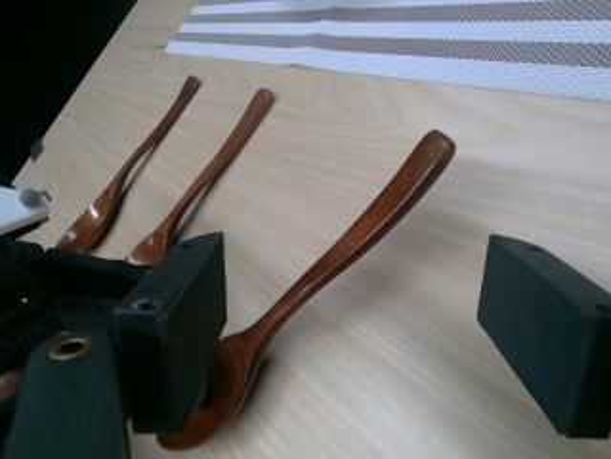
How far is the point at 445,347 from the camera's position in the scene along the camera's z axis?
0.149 meters

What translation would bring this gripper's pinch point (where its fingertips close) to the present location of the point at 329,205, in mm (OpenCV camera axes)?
(1, -19, 99)

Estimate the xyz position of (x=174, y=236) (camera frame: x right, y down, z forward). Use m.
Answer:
(-0.087, 0.004, 0.279)

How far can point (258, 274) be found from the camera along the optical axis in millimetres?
219

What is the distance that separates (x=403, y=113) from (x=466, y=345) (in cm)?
11.7

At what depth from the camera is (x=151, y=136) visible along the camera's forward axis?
0.349 metres

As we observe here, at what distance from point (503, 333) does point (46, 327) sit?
0.188 metres

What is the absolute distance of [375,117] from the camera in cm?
21.8

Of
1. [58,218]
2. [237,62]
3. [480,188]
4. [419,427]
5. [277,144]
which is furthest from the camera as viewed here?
[58,218]

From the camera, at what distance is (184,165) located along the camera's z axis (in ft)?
1.029

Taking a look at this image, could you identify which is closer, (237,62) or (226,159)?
(226,159)

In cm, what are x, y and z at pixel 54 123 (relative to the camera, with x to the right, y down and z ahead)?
(-34.2, -14.5, 56.8)

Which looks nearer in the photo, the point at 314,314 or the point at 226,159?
the point at 314,314

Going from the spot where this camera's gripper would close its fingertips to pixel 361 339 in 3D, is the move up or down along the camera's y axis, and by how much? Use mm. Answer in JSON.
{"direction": "down", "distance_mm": 39}

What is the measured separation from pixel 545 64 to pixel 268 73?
185 millimetres

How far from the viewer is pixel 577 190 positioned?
0.145 m

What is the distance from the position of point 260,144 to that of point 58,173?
0.324 m

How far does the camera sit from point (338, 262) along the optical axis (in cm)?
16.7

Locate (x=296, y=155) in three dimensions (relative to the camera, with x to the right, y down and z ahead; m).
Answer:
(-0.005, -0.043, 0.242)

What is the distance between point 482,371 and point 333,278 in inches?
2.55

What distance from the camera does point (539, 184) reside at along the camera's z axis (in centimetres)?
15.3

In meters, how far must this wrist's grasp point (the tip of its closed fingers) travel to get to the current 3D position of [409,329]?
0.064

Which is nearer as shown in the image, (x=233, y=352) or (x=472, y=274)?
(x=472, y=274)

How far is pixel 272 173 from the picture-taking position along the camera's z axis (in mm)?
249

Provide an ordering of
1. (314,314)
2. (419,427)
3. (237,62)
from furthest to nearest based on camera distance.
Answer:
(237,62) → (314,314) → (419,427)

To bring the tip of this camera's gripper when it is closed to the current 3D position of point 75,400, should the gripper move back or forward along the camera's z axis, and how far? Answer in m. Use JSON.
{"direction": "back", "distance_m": 0.058}

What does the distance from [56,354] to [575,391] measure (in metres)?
0.082
